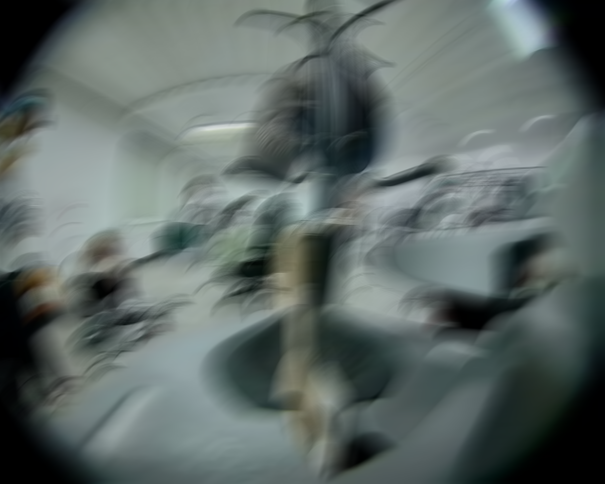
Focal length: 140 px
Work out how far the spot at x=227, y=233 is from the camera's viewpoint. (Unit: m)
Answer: It's roughly 1.49 meters from the lens.
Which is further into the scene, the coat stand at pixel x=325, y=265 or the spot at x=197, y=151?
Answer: Probably the spot at x=197, y=151.
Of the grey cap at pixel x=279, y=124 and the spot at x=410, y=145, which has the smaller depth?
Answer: That would be the grey cap at pixel x=279, y=124.
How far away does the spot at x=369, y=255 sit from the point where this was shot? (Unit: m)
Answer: About 1.43 meters from the camera.
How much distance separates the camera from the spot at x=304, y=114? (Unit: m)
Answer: Close to 0.21 meters.
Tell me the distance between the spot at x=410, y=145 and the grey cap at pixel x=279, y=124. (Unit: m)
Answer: It's about 3.89 meters.
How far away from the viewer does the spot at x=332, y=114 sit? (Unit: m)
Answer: The camera is 0.18 meters from the spot at x=332, y=114.
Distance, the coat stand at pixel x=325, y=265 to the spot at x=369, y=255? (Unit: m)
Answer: Approximately 1.40 meters.
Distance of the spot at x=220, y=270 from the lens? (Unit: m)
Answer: The depth is 2.31 meters.
